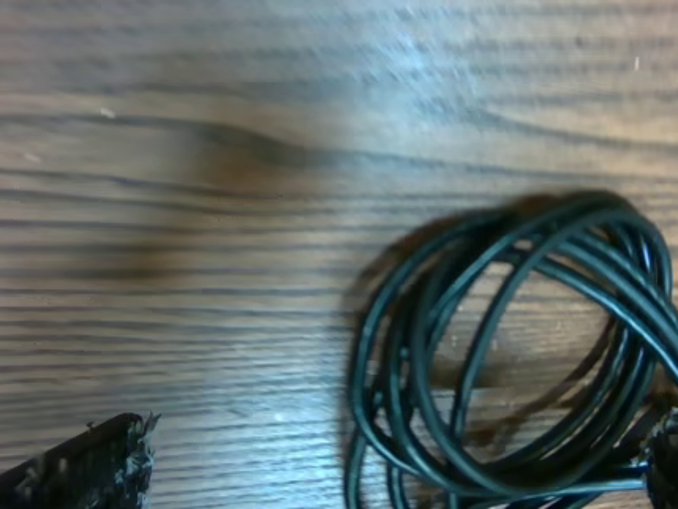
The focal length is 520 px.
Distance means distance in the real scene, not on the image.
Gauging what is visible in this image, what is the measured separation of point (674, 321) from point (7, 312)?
6.93 inches

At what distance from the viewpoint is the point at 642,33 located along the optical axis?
0.131 m

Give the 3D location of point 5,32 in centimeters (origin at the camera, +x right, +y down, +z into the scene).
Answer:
(-7.1, -4.8, 12.1)

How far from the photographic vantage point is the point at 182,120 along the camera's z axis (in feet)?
0.418

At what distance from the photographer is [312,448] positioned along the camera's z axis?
0.486 ft

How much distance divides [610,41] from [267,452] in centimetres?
14.8

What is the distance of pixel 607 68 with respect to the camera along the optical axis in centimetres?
13.2

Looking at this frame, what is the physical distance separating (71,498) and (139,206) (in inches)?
2.77

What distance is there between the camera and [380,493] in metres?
0.154

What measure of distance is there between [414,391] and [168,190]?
0.256ft

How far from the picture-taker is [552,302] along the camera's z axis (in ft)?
0.476

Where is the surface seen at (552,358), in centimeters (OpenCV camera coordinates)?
(6.5, 3.1, 14.9)

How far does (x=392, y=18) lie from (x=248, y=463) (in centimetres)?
12.5

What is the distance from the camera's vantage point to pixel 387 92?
12.9cm

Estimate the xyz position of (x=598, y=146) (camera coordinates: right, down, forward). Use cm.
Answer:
(7.2, -3.1, 13.6)

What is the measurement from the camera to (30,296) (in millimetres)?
133

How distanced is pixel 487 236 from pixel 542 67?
47 mm

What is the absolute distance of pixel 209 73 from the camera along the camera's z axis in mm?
126
